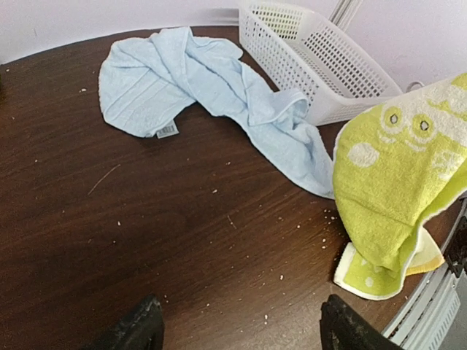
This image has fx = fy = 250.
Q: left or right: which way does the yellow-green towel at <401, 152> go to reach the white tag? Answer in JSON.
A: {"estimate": "left"}
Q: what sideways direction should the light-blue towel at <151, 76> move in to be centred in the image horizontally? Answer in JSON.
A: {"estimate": "right"}
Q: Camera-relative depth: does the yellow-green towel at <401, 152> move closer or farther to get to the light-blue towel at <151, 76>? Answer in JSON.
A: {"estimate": "farther"}
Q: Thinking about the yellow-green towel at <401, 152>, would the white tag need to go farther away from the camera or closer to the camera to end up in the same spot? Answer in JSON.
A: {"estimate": "closer"}
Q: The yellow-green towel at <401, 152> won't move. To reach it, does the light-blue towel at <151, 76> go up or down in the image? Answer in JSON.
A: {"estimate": "down"}
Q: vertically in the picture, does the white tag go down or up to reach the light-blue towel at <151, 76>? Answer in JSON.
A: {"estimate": "up"}
